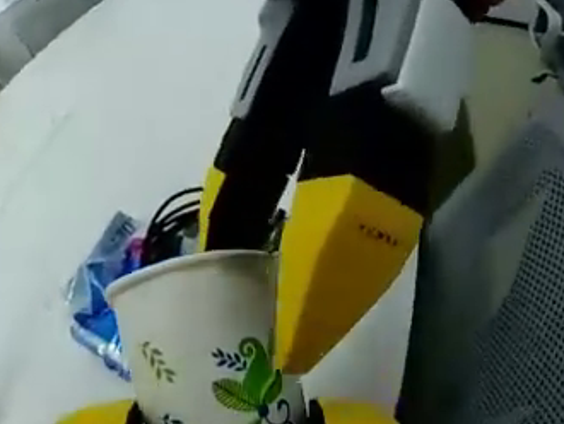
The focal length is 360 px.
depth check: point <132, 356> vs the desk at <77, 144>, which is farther Probably the desk at <77, 144>.
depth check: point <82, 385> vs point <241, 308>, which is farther Probably point <82, 385>.
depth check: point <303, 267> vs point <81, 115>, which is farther Probably point <81, 115>.
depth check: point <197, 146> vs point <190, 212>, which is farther Probably point <197, 146>.
